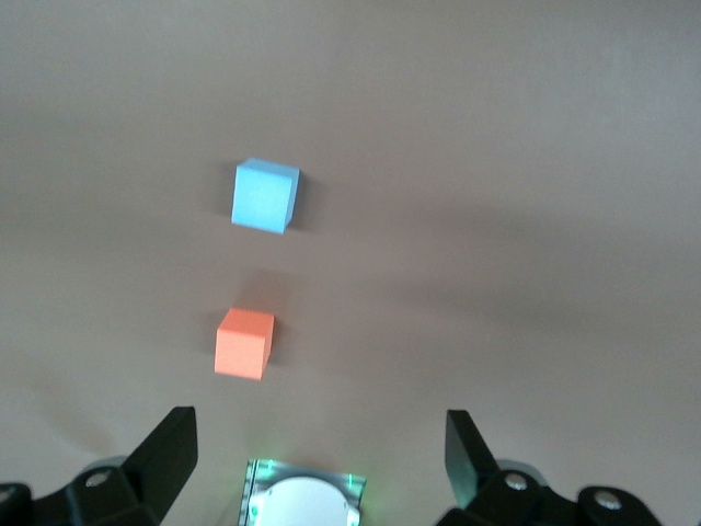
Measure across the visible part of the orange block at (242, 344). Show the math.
Real size ≈ 8.5 cm
Endpoints: (237, 375), (248, 311)
Apparent size = sqrt((248 - 237)^2 + (375 - 311)^2) = 65 px
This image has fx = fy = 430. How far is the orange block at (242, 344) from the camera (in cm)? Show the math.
Distance = focal length * real size / apparent size = 430 * 8.5 / 65 = 56.2 cm
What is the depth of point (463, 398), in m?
0.63
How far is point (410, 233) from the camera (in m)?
0.53
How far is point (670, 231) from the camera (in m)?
0.52
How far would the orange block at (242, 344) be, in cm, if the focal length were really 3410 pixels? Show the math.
Distance = focal length * real size / apparent size = 3410 * 8.5 / 65 = 445.9 cm
